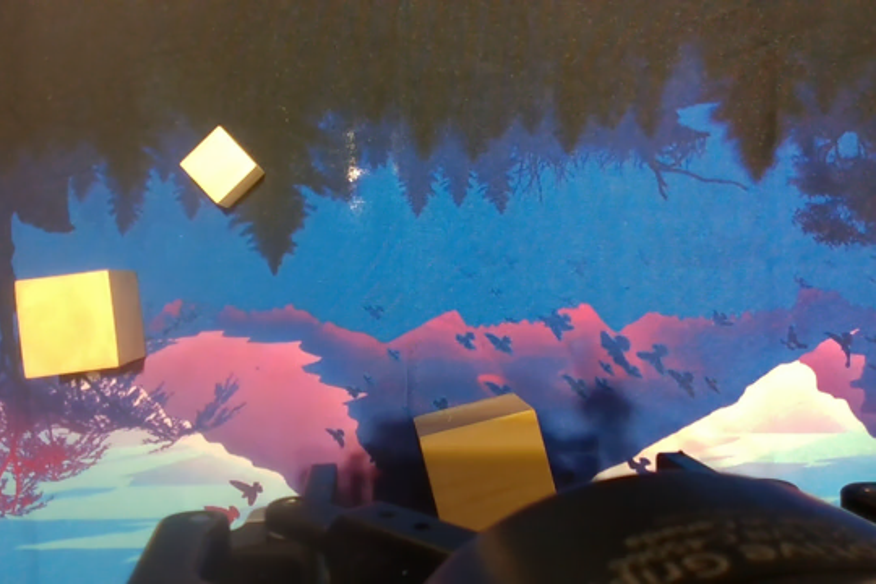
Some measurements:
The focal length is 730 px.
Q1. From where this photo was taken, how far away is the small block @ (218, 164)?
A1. 39.5 cm.

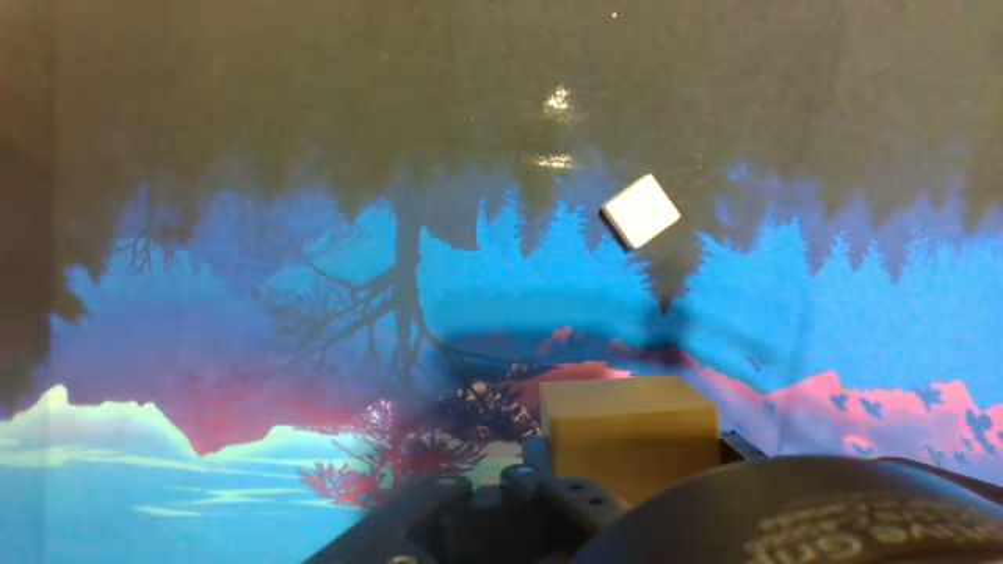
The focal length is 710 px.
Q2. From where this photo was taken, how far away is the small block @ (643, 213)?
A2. 39.0 cm.

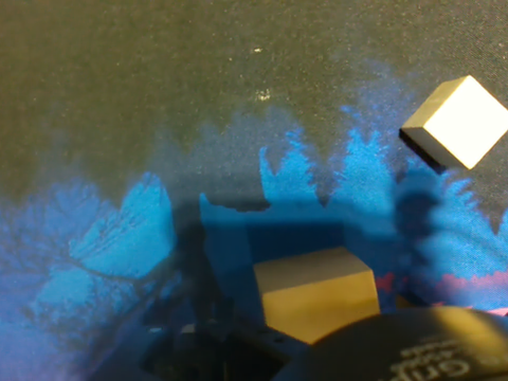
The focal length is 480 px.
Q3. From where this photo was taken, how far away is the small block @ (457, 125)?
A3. 21.3 cm.

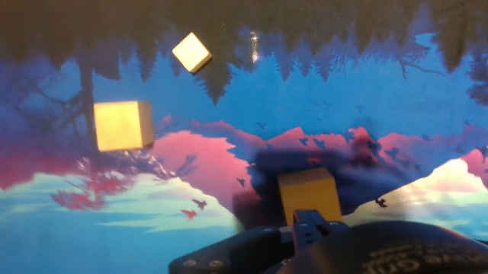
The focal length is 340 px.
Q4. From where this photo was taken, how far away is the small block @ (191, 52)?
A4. 38.5 cm.

